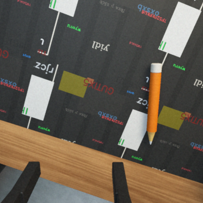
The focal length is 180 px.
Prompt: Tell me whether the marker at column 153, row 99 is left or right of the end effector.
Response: right

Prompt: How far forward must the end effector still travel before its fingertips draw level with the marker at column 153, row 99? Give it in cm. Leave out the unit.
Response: 10.2

